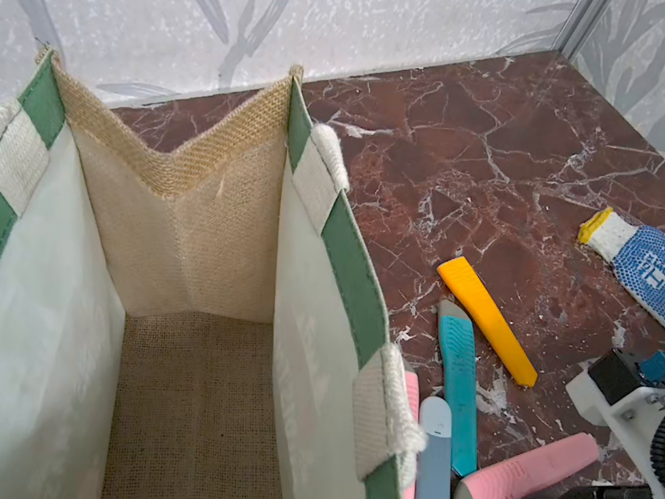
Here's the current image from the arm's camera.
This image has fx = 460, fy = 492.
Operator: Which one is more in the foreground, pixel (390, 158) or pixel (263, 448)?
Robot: Pixel (263, 448) is closer to the camera.
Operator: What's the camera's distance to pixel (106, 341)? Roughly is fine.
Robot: 0.30 m, roughly.
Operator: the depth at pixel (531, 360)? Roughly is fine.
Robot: Roughly 0.47 m from the viewpoint.
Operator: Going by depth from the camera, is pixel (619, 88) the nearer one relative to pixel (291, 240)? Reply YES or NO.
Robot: NO
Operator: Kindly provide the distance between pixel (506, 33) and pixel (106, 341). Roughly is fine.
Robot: Best guess: 0.78 m.
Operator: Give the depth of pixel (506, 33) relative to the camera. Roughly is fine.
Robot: I'd say 0.82 m.
